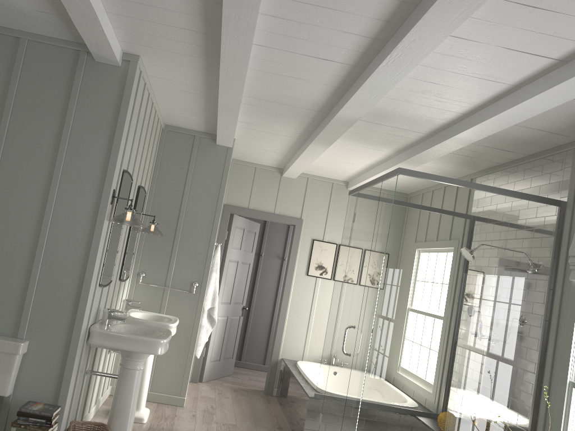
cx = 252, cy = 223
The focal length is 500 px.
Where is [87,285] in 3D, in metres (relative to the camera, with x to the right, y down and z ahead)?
(-1.08, 0.41, 3.25)

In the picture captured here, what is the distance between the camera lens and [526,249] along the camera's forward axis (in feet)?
11.3

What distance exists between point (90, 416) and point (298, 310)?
9.35ft

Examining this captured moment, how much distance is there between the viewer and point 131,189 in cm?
408

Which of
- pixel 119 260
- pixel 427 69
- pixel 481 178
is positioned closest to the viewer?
pixel 427 69

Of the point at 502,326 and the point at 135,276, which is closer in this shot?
the point at 502,326

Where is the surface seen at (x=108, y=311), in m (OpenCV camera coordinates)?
(-1.06, 0.65, 3.66)

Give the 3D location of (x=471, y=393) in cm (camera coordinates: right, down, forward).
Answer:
(147, 115, 334)

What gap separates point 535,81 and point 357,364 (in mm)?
2082

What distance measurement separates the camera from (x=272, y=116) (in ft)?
13.7

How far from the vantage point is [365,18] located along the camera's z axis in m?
2.37

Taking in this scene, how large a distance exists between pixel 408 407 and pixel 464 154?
219 centimetres

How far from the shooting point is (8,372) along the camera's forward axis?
3.08m

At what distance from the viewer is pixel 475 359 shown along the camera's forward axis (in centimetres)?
335

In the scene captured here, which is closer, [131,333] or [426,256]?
[426,256]

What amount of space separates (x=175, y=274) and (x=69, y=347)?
74.9 inches

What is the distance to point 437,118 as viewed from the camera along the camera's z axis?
11.5 feet

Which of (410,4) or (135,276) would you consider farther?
(135,276)

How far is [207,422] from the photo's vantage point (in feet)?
15.3

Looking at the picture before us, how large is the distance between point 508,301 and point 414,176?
1.07 metres

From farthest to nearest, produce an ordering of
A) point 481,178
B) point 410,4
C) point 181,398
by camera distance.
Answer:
point 181,398 > point 481,178 > point 410,4

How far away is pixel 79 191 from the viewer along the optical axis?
3300 mm

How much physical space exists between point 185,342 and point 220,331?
1.31m
